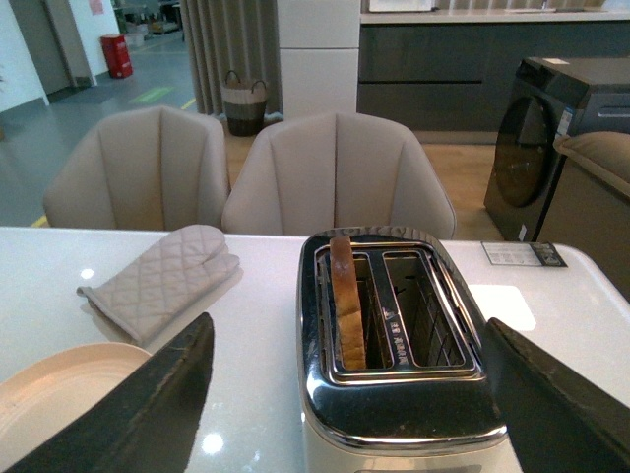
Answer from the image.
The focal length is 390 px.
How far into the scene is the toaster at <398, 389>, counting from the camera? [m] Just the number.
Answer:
0.27
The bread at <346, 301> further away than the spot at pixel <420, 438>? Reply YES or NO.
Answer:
YES
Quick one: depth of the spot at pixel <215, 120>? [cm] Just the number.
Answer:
94
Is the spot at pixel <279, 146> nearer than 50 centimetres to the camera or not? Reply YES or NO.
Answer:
NO
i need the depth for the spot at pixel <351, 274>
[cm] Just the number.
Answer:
33
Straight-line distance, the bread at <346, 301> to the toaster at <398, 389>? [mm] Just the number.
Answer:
78
